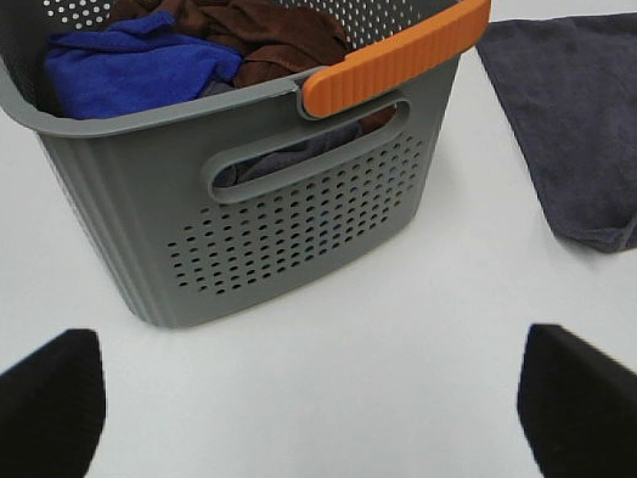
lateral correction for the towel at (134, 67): Left.
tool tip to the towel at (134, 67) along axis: 0.368 meters.
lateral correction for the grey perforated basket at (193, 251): Left by 0.062 meters.
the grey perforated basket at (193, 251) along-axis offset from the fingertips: 0.204 meters.
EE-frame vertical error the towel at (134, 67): Up by 0.012 meters.
